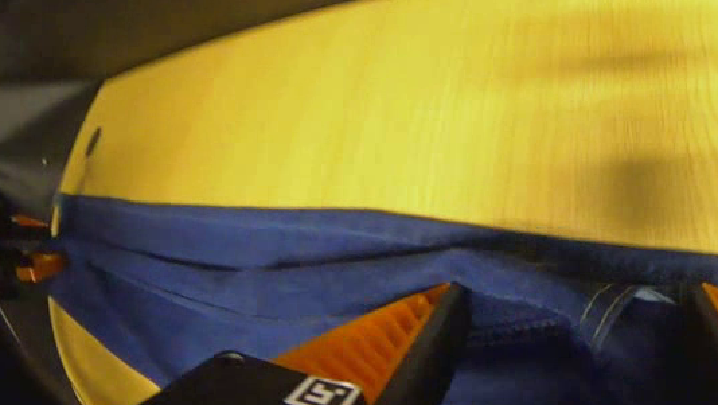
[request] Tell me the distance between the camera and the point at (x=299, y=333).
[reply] 8.7 inches
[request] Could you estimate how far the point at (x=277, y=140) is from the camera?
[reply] 12.1 inches
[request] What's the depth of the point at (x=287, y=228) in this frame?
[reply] 10.1 inches
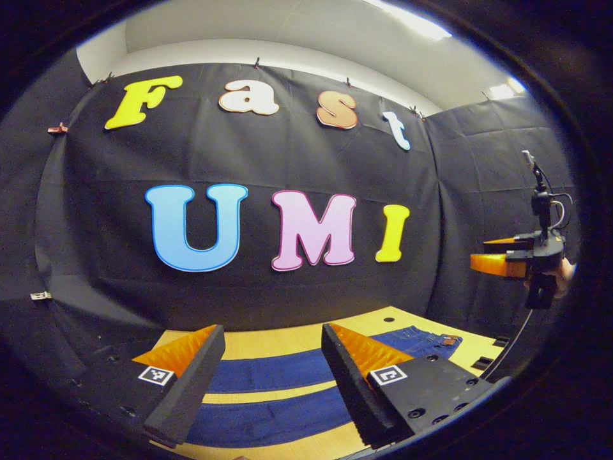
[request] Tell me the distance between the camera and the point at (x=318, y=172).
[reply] 27.3 inches
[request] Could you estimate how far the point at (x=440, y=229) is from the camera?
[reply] 38.1 inches
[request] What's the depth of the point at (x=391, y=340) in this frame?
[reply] 23.6 inches
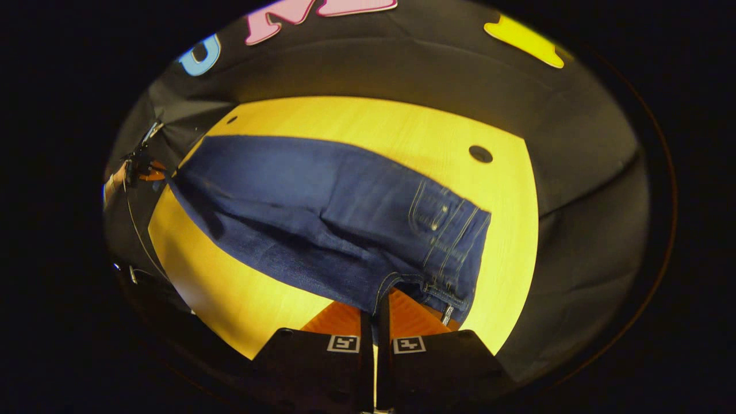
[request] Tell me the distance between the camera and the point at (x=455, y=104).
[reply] 12.8 inches
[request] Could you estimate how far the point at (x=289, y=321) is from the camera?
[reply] 8.2 inches
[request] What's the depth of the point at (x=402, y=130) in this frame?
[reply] 13.8 inches
